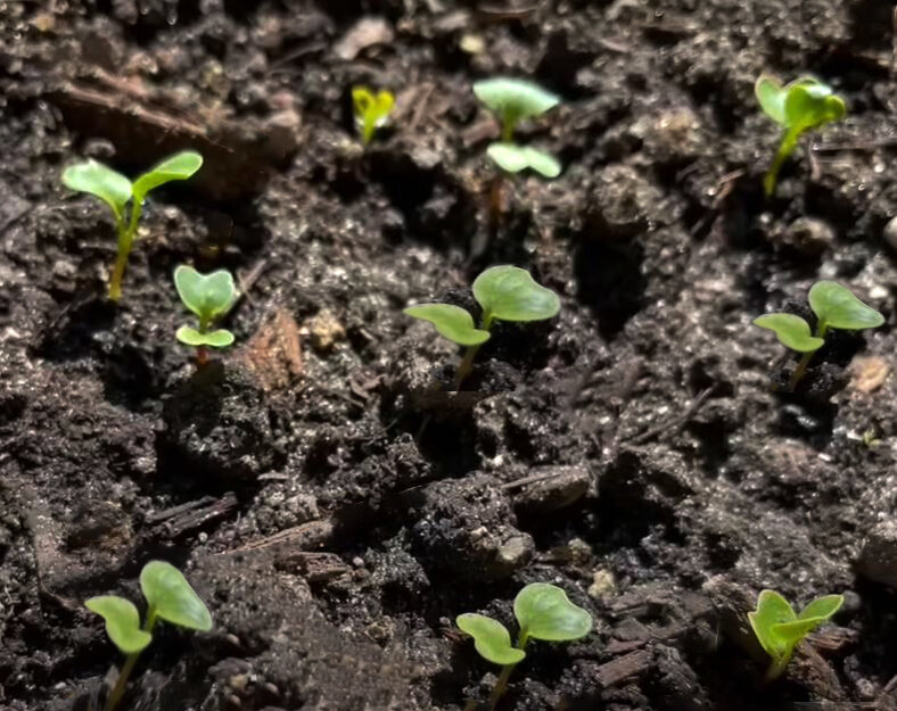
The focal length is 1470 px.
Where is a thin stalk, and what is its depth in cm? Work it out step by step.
Location: (124, 251)
Edges: (112, 300), (136, 203)
Apparent size = √((136 - 112)² + (300 - 203)²) = 100 px
Physical size ≈ 1.7 cm
Depth = focal length × physical size / apparent size = 1470 × 1.7 / 100 = 25.0 cm
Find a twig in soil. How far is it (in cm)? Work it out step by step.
Location: (674, 420)
Edges: (631, 444), (714, 388)
Apparent size = √((714 - 631)² + (444 - 388)²) = 100 px
Physical size ≈ 1.7 cm
Depth = focal length × physical size / apparent size = 1470 × 1.7 / 100 = 25.0 cm
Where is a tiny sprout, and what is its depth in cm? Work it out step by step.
Location: (495, 306)
Edges: (437, 332), (544, 287)
Apparent size = √((544 - 437)² + (332 - 287)²) = 116 px
Physical size ≈ 1.9 cm
Depth = focal length × physical size / apparent size = 1470 × 1.9 / 116 = 24.1 cm
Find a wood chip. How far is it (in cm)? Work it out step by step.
Location: (274, 352)
Edges: (269, 391), (280, 308)
Apparent size = √((280 - 269)² + (391 - 308)²) = 84 px
Physical size ≈ 1.4 cm
Depth = focal length × physical size / apparent size = 1470 × 1.4 / 84 = 24.5 cm
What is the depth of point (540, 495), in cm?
23.6
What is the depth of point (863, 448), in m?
0.243
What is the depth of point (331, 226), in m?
0.268
